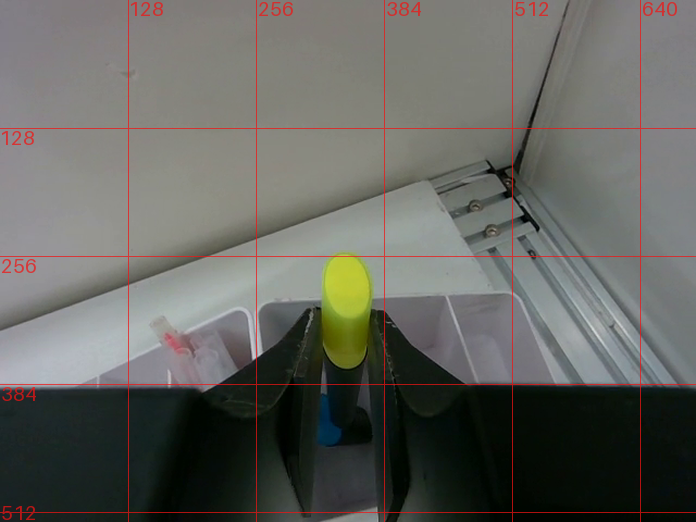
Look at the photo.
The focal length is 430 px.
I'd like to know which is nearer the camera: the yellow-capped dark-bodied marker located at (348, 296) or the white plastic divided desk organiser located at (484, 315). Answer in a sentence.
The yellow-capped dark-bodied marker is the nearer one.
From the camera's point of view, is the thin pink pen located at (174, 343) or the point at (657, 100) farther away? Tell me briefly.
The point at (657, 100), by depth.
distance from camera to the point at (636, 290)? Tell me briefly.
Roughly 34.2 centimeters.
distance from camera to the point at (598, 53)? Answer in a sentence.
The camera is 29.6 centimeters from the point at (598, 53).
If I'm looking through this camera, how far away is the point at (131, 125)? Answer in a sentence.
It's roughly 24.8 centimeters from the lens.
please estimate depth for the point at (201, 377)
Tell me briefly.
Looks like 20.2 centimeters.
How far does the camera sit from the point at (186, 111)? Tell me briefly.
About 25.4 centimeters from the camera.
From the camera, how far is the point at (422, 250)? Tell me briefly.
Approximately 35.5 centimeters.
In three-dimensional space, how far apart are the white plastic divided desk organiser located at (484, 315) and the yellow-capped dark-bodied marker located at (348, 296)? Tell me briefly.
~18.4 centimeters
